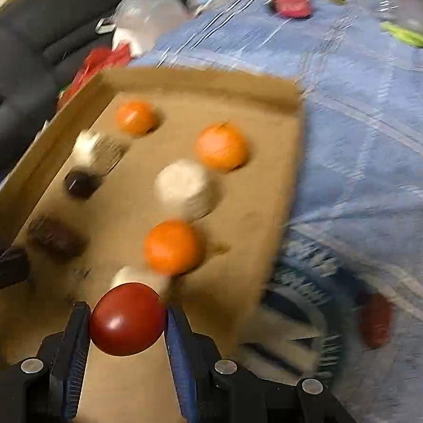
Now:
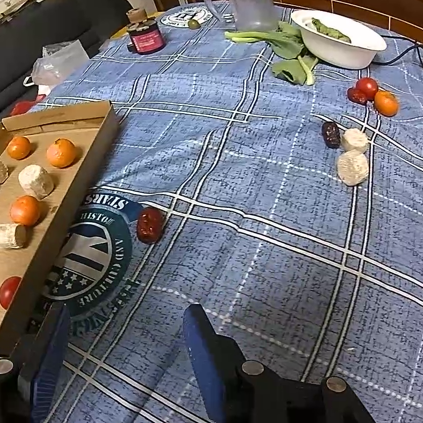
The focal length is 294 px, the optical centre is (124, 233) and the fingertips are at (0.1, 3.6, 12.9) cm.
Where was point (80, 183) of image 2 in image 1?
[276, 215]
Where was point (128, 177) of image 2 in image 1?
[335, 220]
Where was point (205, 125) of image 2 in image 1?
[412, 160]
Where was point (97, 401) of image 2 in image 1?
out of view
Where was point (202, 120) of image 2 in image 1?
[404, 149]
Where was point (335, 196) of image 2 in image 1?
out of view
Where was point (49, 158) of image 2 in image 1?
[207, 153]
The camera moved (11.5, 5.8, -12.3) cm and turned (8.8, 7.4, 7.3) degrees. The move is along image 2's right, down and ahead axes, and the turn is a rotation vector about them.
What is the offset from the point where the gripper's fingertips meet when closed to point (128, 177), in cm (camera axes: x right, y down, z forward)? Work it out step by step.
In image 1: (335, 220)
Lens distortion: too large to triangulate
Depth ~ 29.8 cm
Right of the camera = (x - centre x) * depth / focal length = (128 - 124) * 29.8 / 294 = 0.4 cm
Down from the camera = (y - centre y) * depth / focal length = (177 - 233) * 29.8 / 294 = -5.7 cm
Offset = (right, down, depth) - fingertips = (0.4, -5.7, 29.8) - (0.1, 3.6, 12.9) = (0.3, -9.3, 16.9) cm
Between the fingers? no
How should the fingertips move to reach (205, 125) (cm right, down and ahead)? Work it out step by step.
In image 1: (412, 160)
Lens distortion: too large to triangulate
Depth ~ 30.7 cm
Right of the camera ~ 9.2 cm
Down from the camera ~ -12.2 cm
Offset = (right, down, depth) - fingertips = (9.2, -12.2, 30.7) - (0.1, 3.6, 12.9) = (9.1, -15.8, 17.8) cm
Between the fingers? no
